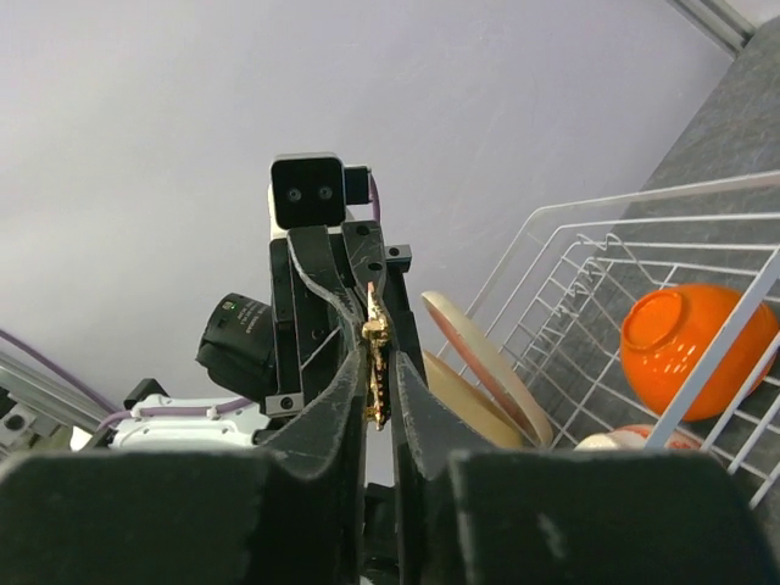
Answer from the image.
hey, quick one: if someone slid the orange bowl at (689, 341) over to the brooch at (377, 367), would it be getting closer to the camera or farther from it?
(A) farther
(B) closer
(B) closer

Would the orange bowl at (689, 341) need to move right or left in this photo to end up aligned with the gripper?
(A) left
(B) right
(A) left

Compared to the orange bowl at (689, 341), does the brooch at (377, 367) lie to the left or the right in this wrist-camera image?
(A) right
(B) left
(B) left

